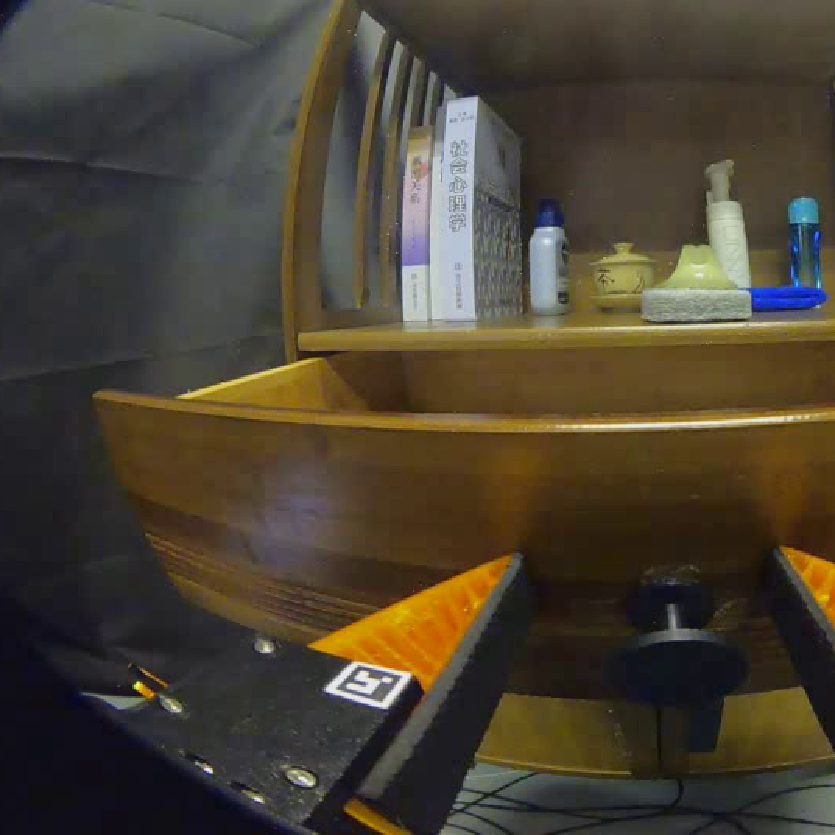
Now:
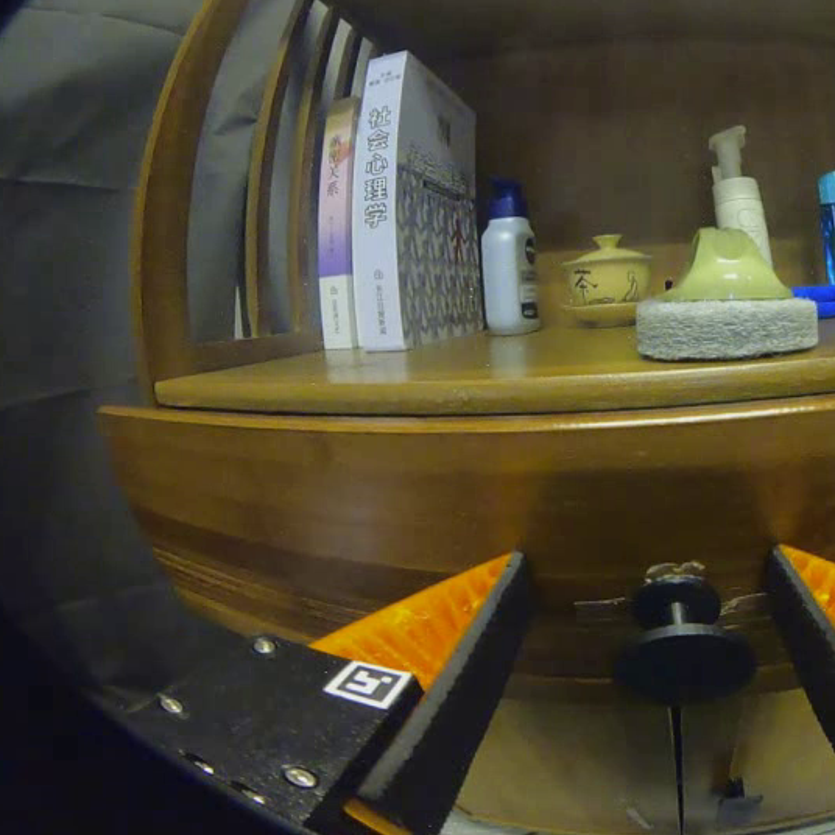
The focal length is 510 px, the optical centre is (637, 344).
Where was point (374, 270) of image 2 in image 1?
[455, 262]
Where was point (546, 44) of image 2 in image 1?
[577, 81]
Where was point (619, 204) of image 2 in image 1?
[634, 216]
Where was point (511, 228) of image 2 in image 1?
[551, 235]
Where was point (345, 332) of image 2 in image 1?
[422, 308]
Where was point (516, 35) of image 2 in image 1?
[553, 73]
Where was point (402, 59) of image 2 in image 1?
[474, 103]
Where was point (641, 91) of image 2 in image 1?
[653, 124]
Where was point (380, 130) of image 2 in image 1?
[460, 158]
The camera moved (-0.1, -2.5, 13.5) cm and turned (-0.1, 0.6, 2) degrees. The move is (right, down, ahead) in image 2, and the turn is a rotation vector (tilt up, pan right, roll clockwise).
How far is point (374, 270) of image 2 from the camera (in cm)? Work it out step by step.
Same point in image 1: (455, 262)
Lens distortion: too large to triangulate
Depth ≈ 30.0 cm
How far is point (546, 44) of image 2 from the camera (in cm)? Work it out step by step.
Same point in image 1: (577, 81)
Lens distortion: too large to triangulate
Depth ≈ 47.2 cm
